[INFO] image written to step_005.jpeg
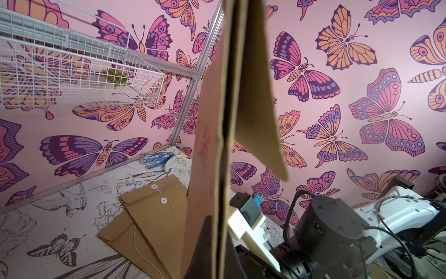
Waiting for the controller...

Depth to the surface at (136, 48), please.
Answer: 491mm or so.
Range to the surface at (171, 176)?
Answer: The camera is 687mm from the surface at (171, 176).
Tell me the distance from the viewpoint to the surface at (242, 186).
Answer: It's 838mm away.
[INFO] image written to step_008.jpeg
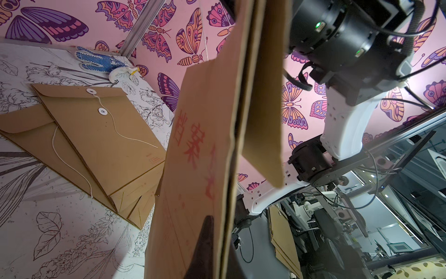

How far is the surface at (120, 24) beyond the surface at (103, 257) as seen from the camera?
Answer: Depth difference is 332mm.
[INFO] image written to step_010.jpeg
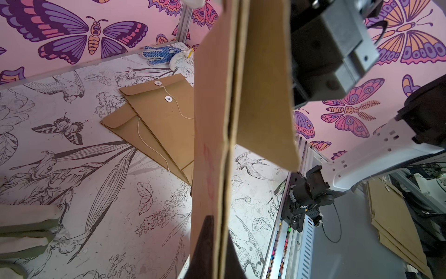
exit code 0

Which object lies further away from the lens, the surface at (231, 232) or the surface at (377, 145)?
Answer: I think the surface at (377, 145).
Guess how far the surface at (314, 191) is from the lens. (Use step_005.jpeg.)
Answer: The depth is 699mm.
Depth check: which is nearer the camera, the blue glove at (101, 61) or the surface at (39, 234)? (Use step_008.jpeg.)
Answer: Closer: the surface at (39, 234)
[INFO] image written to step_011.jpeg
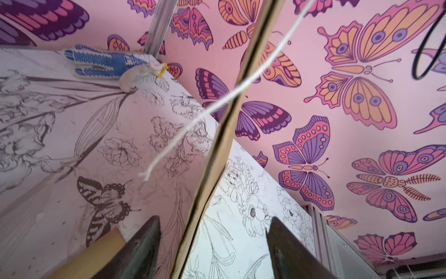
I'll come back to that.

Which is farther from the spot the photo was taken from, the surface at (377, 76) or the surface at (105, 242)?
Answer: The surface at (377, 76).
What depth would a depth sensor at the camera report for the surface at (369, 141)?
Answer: It's about 392mm away.
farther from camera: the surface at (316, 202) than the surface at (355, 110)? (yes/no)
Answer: yes
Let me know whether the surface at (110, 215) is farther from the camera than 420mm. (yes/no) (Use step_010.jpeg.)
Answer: no
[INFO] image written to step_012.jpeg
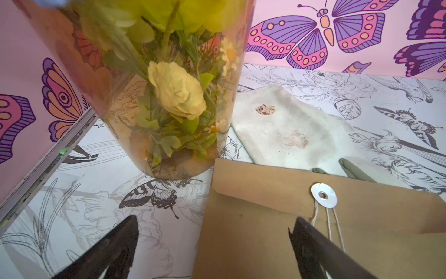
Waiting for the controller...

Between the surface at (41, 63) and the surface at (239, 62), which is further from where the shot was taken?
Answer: The surface at (41, 63) is farther.
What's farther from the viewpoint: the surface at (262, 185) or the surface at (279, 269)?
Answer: the surface at (262, 185)
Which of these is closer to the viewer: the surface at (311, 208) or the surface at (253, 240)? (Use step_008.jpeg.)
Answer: The surface at (253, 240) is closer to the camera.
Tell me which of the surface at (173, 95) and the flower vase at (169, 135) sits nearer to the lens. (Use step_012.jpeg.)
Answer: Going with the surface at (173, 95).
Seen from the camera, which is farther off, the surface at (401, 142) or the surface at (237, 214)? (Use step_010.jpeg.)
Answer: My answer is the surface at (237, 214).
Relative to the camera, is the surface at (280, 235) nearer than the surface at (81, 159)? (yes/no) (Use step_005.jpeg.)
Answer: no
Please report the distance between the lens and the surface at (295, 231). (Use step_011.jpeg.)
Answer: I'd say 398mm.
